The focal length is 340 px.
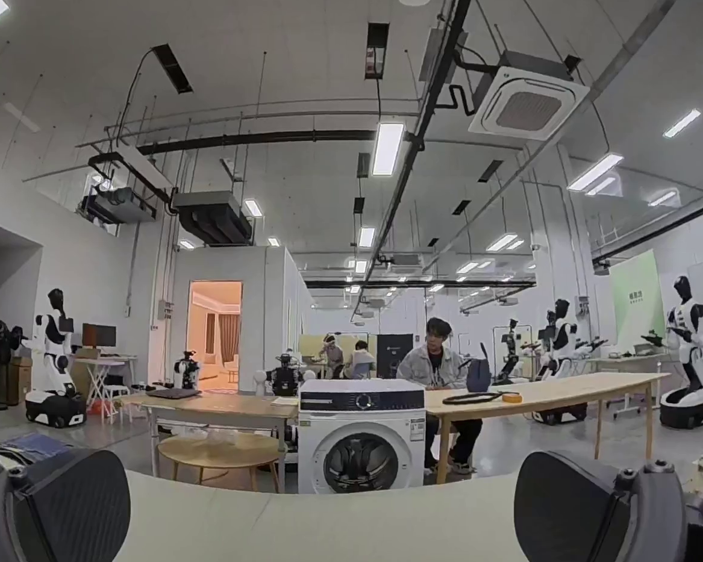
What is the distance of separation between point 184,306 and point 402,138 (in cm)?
515.0

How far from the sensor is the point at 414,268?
31.245 feet

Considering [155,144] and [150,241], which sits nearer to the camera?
[155,144]

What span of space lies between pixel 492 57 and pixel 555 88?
2395 mm

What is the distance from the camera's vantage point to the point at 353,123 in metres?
6.11

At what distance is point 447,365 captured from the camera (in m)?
2.77

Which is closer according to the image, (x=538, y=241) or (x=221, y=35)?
(x=221, y=35)

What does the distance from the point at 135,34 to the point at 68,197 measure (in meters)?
4.35

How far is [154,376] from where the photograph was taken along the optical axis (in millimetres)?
5436

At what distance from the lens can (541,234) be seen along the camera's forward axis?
6.47m

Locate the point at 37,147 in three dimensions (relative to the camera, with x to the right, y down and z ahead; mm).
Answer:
(-7092, -3157, 5187)

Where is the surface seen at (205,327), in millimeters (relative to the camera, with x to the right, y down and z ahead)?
(-2951, 954, 6459)

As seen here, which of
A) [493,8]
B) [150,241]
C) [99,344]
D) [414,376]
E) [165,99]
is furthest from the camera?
[150,241]

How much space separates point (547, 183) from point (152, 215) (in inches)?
318.65

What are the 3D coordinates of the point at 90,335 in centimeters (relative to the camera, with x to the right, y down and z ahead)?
(-399.9, 84.6, 420.8)

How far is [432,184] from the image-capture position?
863.2 cm

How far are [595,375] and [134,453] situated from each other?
398.4cm

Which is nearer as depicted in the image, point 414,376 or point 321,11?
point 414,376

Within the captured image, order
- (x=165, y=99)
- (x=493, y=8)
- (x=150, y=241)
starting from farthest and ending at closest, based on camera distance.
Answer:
(x=150, y=241), (x=165, y=99), (x=493, y=8)

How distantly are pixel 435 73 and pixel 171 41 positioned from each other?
12.580 feet

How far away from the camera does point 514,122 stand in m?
3.18

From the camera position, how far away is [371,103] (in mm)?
5745

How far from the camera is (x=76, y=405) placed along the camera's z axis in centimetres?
272.9
